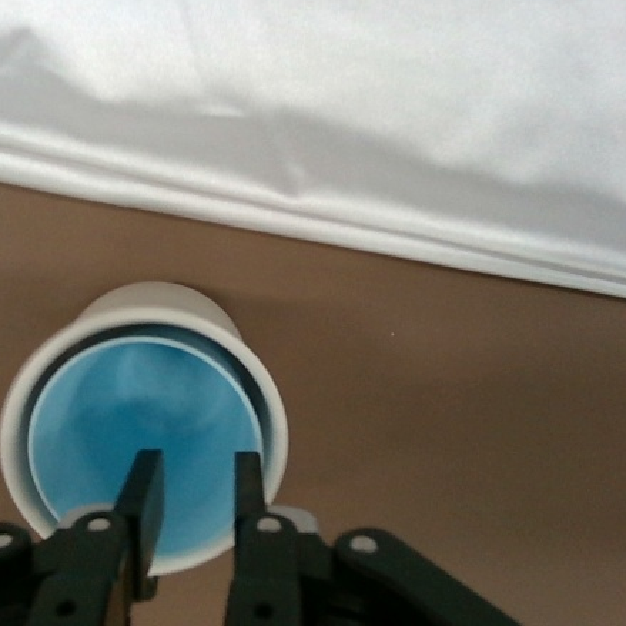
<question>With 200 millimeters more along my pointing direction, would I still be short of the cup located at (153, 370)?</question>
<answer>no</answer>
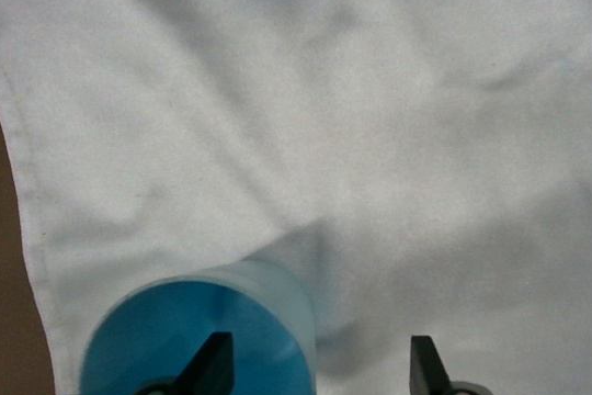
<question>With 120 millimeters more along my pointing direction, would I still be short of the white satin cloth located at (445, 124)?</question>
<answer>no</answer>
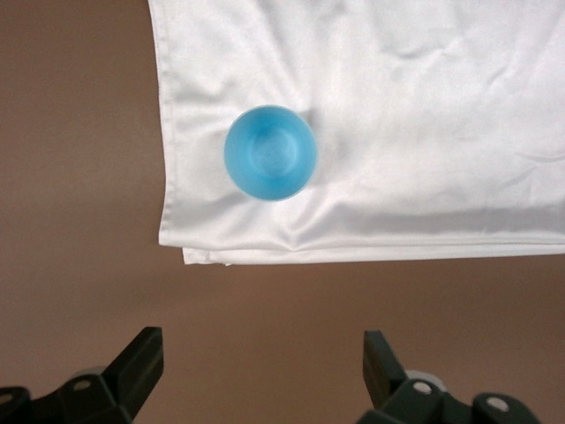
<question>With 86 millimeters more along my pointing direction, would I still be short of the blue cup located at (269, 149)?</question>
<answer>yes</answer>
